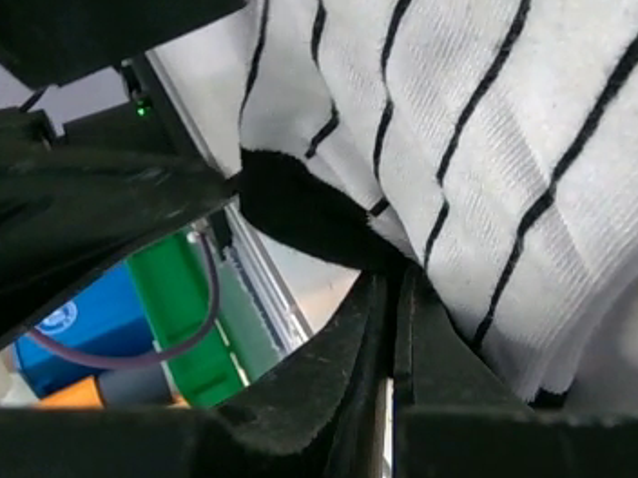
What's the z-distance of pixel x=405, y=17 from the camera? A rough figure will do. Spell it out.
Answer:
ninety-six millimetres
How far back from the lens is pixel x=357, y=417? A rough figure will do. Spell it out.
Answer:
seventy-four millimetres
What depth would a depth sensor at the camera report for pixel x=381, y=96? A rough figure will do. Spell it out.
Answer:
one hundred eleven millimetres
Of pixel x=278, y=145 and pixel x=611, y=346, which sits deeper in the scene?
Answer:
pixel x=278, y=145
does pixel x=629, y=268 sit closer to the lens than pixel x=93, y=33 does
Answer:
yep
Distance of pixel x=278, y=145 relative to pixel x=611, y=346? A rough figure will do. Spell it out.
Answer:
seventy-nine millimetres
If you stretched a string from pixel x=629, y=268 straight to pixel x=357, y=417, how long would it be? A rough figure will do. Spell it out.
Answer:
thirty-six millimetres
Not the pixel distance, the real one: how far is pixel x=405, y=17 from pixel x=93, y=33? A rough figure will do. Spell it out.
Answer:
one hundred forty-four millimetres
